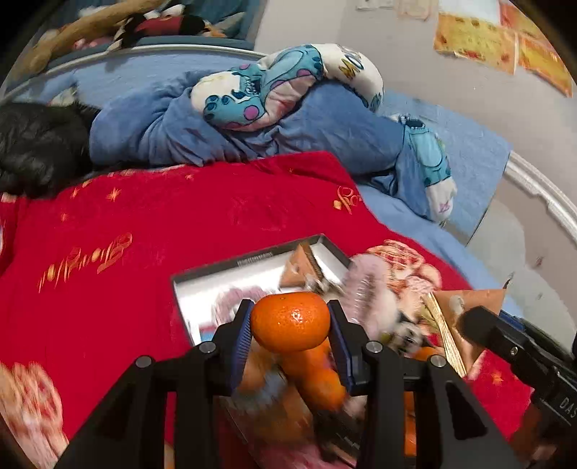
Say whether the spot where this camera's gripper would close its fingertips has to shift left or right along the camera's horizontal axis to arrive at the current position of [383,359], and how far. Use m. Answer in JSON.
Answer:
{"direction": "right", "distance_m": 0.035}

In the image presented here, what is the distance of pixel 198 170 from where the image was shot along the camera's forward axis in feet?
1.48

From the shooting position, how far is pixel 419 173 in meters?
0.52

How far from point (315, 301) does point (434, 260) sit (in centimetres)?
35.9

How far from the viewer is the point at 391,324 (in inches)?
7.96

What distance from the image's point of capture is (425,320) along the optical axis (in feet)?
0.85

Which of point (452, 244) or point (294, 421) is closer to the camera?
point (294, 421)

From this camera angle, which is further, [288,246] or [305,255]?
[288,246]

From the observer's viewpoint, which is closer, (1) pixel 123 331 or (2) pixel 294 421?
(2) pixel 294 421

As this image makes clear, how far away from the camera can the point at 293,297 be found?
109 mm

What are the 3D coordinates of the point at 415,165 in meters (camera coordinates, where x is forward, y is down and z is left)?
(0.528, -0.238, -0.366)

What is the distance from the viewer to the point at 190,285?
0.730 feet

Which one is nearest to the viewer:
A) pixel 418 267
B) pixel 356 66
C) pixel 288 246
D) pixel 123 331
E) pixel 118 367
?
pixel 118 367

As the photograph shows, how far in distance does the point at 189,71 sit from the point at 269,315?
0.78m

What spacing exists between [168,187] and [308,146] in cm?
33.8

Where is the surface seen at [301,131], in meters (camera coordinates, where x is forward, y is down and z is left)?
(0.494, -0.290, -0.031)

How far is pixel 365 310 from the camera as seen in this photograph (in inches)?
7.78

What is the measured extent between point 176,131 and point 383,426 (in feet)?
1.95

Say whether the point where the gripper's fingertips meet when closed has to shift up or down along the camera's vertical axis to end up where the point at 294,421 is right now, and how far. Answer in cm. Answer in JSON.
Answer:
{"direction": "down", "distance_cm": 8.9}

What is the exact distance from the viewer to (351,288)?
0.640 ft

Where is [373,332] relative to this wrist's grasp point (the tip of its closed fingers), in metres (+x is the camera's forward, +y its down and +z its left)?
(0.067, 0.049, -0.084)

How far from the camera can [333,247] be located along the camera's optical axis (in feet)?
0.97

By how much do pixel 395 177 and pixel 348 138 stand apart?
0.21 m

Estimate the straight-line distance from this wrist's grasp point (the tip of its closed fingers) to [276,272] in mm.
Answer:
139

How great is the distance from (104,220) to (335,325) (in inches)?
16.11

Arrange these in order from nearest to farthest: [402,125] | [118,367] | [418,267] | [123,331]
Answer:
[118,367] < [123,331] < [418,267] < [402,125]

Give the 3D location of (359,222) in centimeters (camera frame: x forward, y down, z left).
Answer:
(42.6, -5.1, -14.2)
